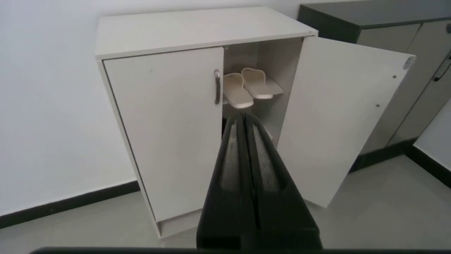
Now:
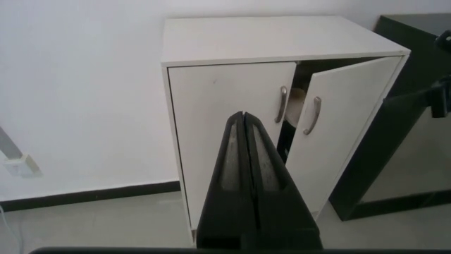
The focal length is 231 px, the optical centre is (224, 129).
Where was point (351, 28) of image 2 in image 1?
[274, 16]
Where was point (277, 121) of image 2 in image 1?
[216, 103]
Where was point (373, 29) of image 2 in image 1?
[296, 18]
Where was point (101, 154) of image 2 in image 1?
[51, 163]
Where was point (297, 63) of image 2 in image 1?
[224, 47]
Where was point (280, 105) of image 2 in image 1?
[216, 87]
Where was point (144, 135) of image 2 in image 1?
[95, 137]
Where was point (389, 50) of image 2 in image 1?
[300, 31]
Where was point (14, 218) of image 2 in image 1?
out of view
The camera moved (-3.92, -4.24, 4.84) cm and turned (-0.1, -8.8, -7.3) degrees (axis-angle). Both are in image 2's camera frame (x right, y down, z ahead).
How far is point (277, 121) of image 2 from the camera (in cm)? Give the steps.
In image 1: (216, 103)
Lens distortion: small
Without the rotation = (216, 103) rotated by (0.1, 8.8, 7.3) degrees = (255, 104)
Shift in x = 255 − 277 = -22 px
Pixels from centre = 255 − 224 = 31 px
Depth = (focal length × move right − pixels from centre × move ahead) / shift = (231 × (-3.92) − 31 × 4.84) / (-22) = (-905.52 − 150.04) / (-22) = -1055.56 / (-22) = 48.0 cm
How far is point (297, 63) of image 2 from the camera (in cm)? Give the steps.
In image 1: (224, 47)
Lens distortion: small
Without the rotation = (224, 47) rotated by (0.1, 8.8, 7.3) degrees = (270, 48)
Shift in x = 270 − 297 = -27 px
Pixels from centre = 270 − 224 = 46 px
Depth = (focal length × move right − pixels from centre × move ahead) / shift = (231 × (-3.92) − 46 × 4.84) / (-27) = (-905.52 − 222.64) / (-27) = -1128.16 / (-27) = 41.8 cm
